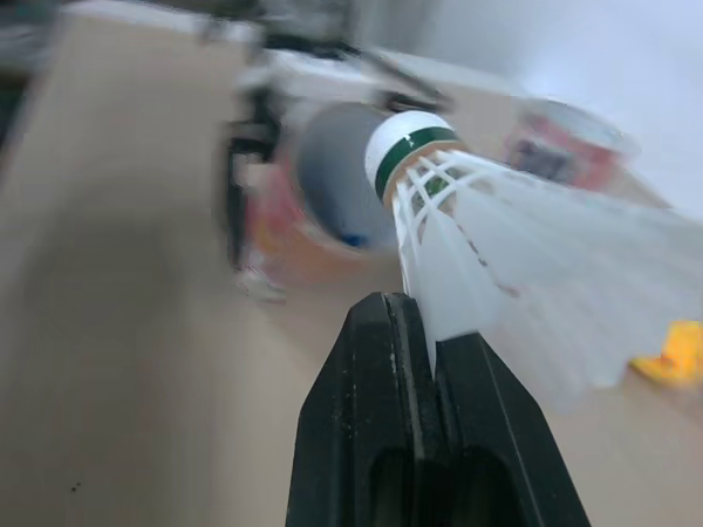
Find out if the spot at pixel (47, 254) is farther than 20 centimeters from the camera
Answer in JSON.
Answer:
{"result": true}
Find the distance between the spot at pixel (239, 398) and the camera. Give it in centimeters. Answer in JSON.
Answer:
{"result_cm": 24.4}
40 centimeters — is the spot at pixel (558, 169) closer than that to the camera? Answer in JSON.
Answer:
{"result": true}
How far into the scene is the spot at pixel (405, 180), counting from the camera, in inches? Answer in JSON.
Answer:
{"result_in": 4.1}
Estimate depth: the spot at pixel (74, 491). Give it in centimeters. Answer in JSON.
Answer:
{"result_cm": 19.4}
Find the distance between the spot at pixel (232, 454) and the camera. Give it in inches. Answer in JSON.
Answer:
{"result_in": 8.7}
